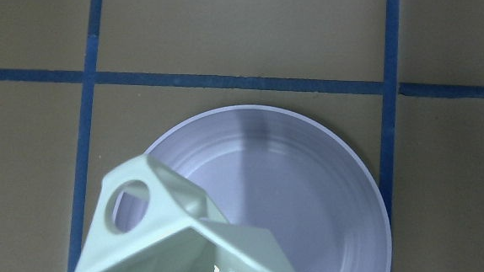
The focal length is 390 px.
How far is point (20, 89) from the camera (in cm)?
31.6
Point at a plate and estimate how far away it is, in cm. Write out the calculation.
Location: (274, 169)
Edges: (204, 112), (389, 270)
Apparent size = √((389 - 204)² + (270 - 112)²) = 243 px
Real size ≈ 16.7 cm
Distance = focal length × real size / apparent size = 390 × 16.7 / 243 = 26.8 cm
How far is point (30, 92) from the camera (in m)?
0.315
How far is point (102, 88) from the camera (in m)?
0.310
